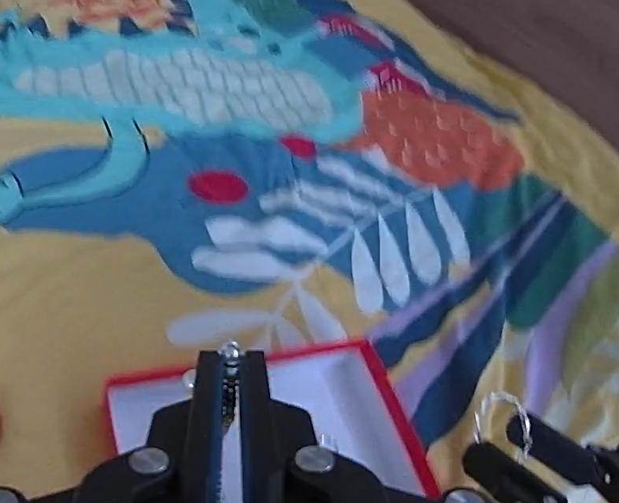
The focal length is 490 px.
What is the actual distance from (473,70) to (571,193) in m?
0.377

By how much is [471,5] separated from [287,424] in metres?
1.174

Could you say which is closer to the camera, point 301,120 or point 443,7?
point 301,120

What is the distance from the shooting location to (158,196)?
0.453 m

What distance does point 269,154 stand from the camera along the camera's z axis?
1.822 feet

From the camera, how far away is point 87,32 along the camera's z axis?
646 millimetres

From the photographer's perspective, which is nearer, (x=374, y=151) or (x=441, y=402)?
(x=441, y=402)

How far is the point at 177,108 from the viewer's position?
1.861 feet

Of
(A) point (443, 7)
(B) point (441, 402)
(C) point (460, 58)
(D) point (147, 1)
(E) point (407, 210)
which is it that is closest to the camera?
(B) point (441, 402)

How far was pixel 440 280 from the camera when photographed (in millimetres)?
509

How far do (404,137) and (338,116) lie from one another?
0.328 ft

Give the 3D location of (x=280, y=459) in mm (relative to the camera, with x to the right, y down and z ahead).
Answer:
(-4, 37, 80)

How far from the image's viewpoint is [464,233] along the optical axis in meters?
0.573

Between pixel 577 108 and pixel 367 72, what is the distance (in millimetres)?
466

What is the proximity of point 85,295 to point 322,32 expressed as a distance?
2.191ft

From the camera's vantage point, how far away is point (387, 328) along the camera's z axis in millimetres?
446

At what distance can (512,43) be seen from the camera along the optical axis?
949mm

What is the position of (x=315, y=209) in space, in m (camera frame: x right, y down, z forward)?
(0.006, -0.044, 0.513)

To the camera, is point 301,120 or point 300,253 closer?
point 300,253

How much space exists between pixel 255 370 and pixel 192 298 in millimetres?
291

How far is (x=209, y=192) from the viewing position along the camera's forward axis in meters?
0.484

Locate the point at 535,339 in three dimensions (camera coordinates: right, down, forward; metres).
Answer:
(0.251, 0.096, 0.489)

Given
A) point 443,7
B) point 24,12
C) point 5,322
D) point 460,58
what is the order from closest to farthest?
point 5,322
point 24,12
point 460,58
point 443,7
